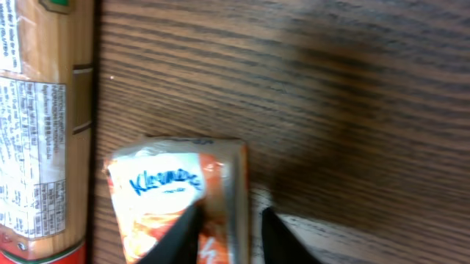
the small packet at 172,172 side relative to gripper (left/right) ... left
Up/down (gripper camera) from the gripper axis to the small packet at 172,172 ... up
